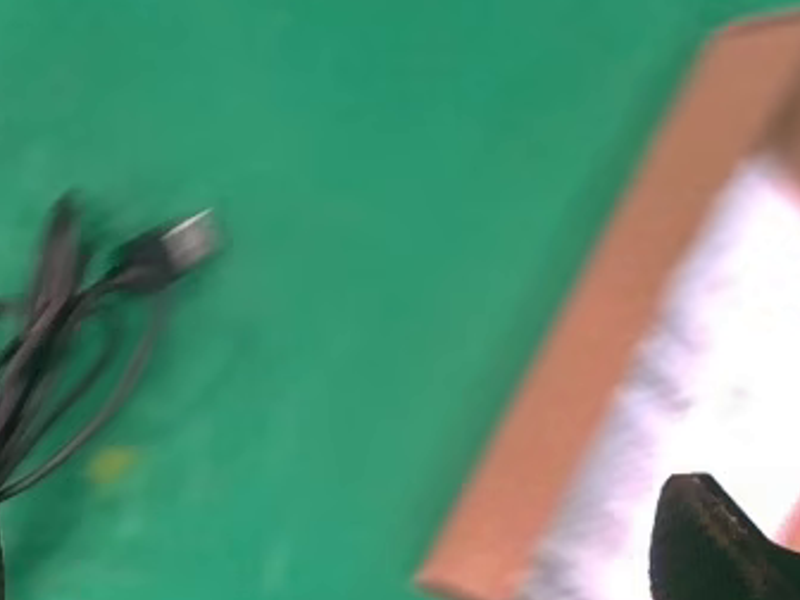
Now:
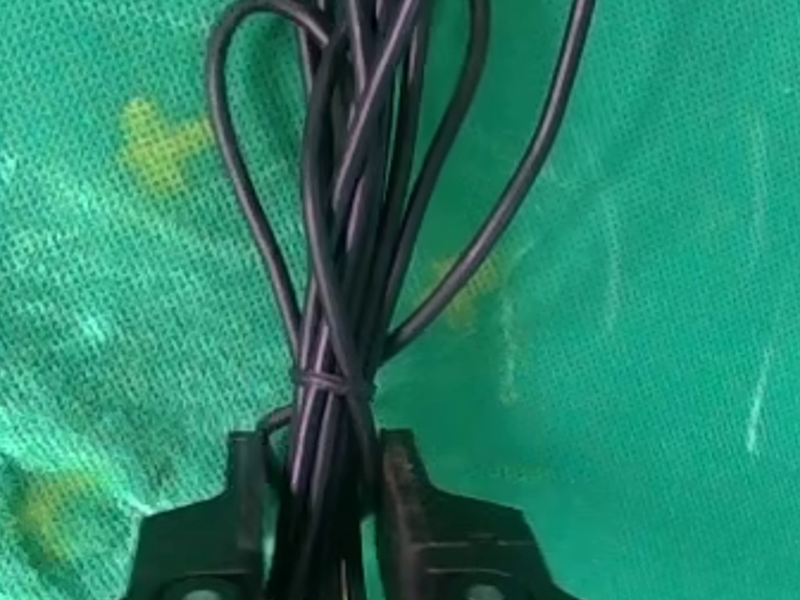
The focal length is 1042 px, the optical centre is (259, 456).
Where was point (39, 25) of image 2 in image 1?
out of view
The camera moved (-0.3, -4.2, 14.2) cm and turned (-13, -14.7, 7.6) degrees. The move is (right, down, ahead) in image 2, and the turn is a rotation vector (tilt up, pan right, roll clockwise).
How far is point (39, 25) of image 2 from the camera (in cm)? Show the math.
Match in image 1: out of view, so can't triangulate
Estimated depth ~ 14.6 cm
